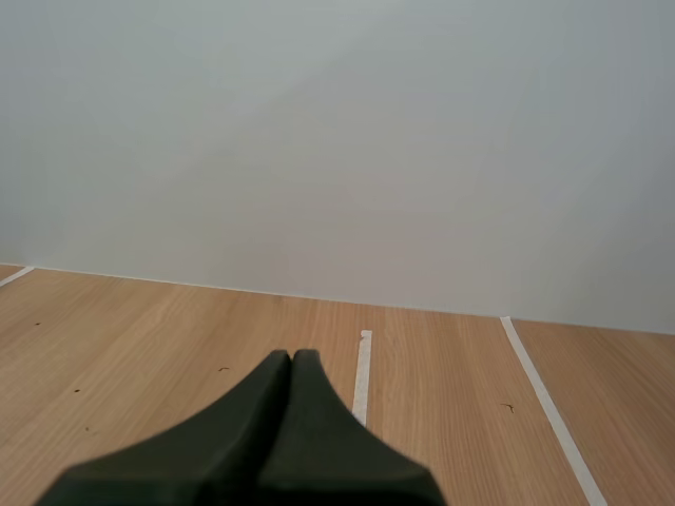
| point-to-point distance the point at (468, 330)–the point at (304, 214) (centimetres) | 23 |
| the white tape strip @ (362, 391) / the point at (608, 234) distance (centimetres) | 31 |
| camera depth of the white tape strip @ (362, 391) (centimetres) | 36 |
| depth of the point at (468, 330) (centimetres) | 46 |
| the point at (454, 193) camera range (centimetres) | 43 |
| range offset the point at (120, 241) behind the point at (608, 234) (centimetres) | 7 |
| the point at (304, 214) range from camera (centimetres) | 46 |
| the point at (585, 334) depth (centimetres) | 47 |
